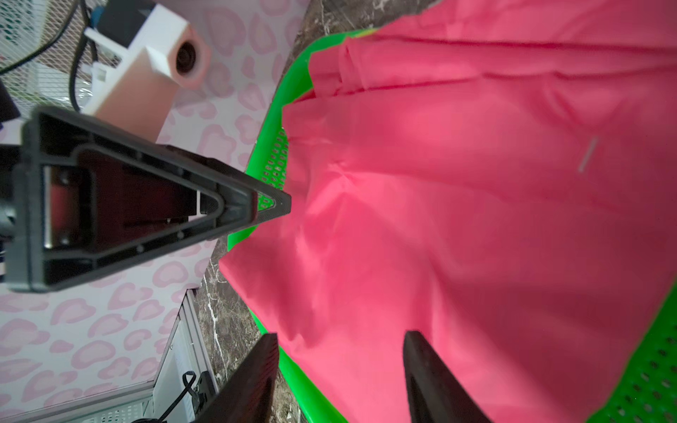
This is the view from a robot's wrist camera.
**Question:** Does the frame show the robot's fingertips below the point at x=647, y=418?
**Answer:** No.

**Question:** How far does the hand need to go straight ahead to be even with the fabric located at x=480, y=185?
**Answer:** Around 7.5 cm forward.

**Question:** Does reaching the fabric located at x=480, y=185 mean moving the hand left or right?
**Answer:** Right, I think.

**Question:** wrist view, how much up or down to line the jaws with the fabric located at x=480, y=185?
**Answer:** You need 3.6 cm up.

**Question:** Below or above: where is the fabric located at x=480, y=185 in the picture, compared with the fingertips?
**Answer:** The fabric located at x=480, y=185 appears above the fingertips in the picture.

